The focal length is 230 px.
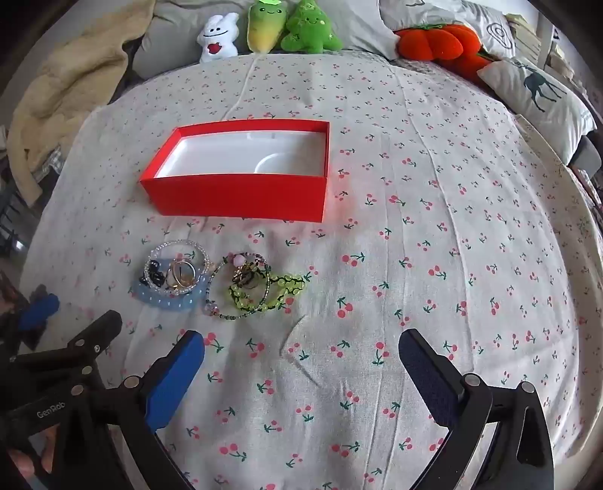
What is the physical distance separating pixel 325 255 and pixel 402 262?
0.221 ft

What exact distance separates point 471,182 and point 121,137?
2.048 feet

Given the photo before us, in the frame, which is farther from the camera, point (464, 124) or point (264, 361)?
point (464, 124)

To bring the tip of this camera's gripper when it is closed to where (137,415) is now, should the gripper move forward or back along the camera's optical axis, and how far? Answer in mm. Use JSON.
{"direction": "back", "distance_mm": 85}

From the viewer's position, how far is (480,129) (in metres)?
0.291

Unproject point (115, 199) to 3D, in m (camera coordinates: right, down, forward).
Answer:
(-0.253, -0.090, 0.230)

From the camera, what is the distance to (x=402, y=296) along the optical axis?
0.176 m

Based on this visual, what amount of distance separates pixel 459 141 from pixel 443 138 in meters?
0.031

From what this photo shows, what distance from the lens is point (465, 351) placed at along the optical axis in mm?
150

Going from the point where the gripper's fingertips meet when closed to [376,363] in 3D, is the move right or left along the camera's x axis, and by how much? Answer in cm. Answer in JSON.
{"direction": "right", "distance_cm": 5.2}

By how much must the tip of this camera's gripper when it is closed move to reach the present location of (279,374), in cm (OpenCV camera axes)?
(-1.7, 3.9, 1.9)

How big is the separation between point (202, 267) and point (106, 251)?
13.8 cm

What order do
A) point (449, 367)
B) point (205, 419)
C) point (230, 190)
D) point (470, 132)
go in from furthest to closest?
1. point (470, 132)
2. point (230, 190)
3. point (205, 419)
4. point (449, 367)

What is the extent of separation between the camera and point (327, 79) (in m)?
0.317

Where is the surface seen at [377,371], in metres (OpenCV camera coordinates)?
(0.053, 0.075, 0.146)

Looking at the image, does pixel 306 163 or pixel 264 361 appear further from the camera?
pixel 306 163

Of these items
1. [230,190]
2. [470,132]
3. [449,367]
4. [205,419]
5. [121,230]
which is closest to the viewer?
[449,367]

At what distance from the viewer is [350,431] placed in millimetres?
126

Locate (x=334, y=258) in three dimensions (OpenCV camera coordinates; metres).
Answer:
(0.027, -0.006, 0.192)

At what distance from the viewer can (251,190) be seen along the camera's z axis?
0.591ft

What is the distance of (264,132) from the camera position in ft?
0.704

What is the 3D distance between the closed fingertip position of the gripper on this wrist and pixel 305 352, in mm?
37

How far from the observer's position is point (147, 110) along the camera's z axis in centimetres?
33.0

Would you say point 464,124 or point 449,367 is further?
point 464,124

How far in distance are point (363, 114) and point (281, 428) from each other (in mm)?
400

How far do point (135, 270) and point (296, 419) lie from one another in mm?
201

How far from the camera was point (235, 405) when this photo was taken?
137 mm
